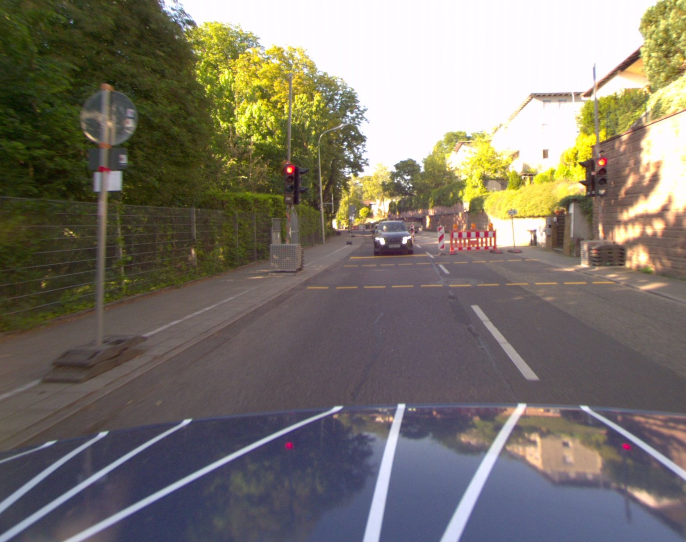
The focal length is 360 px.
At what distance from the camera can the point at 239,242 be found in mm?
12948

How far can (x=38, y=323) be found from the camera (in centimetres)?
641

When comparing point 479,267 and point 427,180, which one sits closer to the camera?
point 479,267

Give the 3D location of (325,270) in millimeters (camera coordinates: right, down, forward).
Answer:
(-475, -54, 12608)

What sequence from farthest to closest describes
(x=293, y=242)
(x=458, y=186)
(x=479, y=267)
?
1. (x=458, y=186)
2. (x=293, y=242)
3. (x=479, y=267)

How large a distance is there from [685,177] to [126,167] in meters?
12.4

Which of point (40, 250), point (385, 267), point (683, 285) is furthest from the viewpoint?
point (385, 267)

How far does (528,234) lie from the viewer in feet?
58.3

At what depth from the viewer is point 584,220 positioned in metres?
12.0

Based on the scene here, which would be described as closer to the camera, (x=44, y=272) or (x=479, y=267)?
(x=44, y=272)

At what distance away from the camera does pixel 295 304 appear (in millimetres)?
7878

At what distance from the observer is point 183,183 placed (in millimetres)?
9683

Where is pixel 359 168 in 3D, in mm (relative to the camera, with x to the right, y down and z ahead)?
(2169, -11733, 39709)

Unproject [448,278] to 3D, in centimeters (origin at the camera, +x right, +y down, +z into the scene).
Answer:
(302, 22, 972)

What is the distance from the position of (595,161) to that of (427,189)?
55142mm

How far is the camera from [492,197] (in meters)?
26.0

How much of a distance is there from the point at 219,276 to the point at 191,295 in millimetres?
2469

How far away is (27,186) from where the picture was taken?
6.76m

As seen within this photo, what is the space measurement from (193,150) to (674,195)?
11.6 m

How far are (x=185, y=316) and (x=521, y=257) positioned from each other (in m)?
12.2

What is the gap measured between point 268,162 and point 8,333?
20.1 meters

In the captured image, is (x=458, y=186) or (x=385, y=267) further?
(x=458, y=186)

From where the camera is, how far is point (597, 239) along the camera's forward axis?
1036cm
